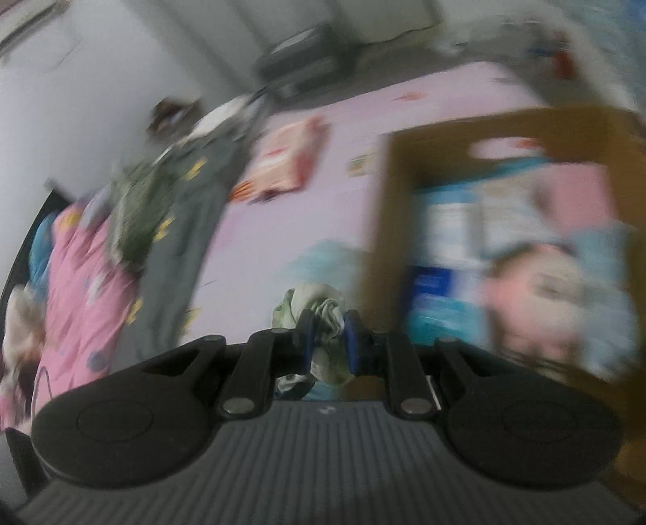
[INFO] the box @ (x=388, y=226) depth estimate (metres): 0.295
